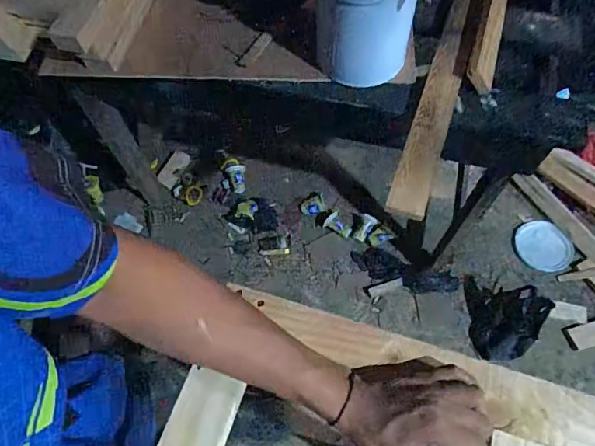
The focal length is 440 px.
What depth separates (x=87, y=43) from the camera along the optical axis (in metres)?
0.871

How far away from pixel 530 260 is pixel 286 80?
3.656 feet

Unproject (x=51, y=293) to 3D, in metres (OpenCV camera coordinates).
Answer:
(-0.162, 0.046, 0.291)

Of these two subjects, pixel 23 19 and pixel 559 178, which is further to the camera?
pixel 559 178

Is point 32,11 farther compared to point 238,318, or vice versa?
point 32,11

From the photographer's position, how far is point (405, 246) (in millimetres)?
1518

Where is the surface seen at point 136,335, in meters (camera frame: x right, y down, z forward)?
(-0.133, 0.092, 0.364)

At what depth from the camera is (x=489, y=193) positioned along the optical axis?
1.661 m

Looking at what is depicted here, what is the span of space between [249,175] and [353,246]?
1.619 ft

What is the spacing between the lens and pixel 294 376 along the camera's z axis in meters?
0.385

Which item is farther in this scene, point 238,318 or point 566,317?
point 566,317

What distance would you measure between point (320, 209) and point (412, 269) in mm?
392

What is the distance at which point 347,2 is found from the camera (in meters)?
0.694

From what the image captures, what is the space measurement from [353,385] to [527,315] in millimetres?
1069

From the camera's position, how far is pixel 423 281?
1462 millimetres

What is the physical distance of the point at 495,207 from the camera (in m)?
1.555

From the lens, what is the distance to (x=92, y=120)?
4.460 ft

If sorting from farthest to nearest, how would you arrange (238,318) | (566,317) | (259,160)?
(259,160)
(566,317)
(238,318)

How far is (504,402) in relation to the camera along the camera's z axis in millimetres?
435

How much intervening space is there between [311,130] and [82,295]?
4.750 ft

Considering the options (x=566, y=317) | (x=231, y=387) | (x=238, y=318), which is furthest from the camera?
(x=566, y=317)

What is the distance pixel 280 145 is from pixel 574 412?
143.7 centimetres

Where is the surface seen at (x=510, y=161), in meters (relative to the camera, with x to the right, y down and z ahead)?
(0.766, -0.222, 1.588)
